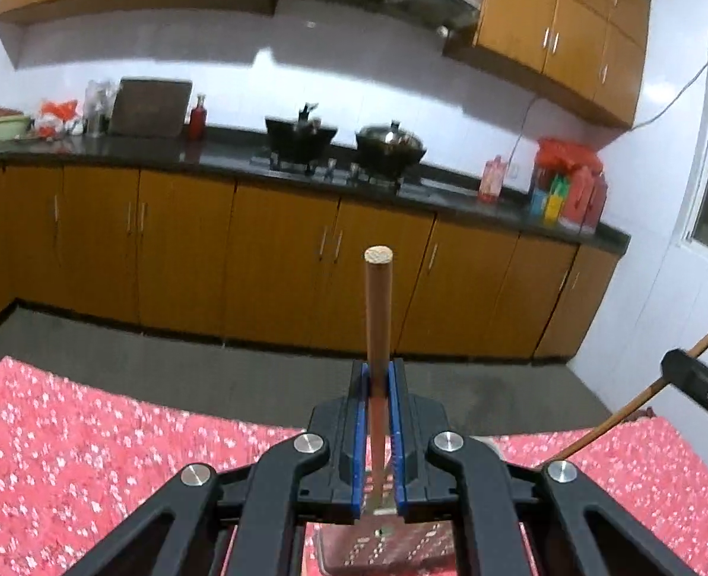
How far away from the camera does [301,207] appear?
128.0cm

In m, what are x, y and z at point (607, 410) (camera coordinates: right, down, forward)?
(1.376, 0.686, 1.578)

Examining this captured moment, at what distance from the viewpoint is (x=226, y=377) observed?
1.35 metres

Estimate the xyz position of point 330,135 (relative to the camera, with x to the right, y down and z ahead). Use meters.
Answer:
(-0.100, -0.618, 1.402)

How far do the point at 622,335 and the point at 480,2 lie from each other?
1.81 m

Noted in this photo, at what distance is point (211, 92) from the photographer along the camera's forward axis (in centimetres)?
151.1

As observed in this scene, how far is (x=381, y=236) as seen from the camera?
137.6 cm

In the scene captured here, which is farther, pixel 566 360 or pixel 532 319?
pixel 566 360

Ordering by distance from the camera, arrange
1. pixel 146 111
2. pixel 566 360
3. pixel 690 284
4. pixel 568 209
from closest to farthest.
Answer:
1. pixel 690 284
2. pixel 146 111
3. pixel 568 209
4. pixel 566 360

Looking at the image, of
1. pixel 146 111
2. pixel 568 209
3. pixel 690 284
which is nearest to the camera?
pixel 690 284

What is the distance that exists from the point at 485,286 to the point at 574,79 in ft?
3.83

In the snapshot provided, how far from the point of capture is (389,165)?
59.01 inches

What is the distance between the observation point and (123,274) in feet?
4.17

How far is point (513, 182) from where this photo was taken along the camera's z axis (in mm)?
1947

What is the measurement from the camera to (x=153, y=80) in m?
1.39

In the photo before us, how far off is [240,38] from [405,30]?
0.82 meters

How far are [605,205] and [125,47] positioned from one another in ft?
9.24

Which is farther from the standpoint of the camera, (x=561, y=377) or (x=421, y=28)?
(x=561, y=377)

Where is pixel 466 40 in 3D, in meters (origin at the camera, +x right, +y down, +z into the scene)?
(0.499, -1.133, 1.341)

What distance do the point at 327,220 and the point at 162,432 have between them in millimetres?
1051

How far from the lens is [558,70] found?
1341 mm

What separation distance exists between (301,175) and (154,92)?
97.6 centimetres

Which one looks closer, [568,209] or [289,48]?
[289,48]
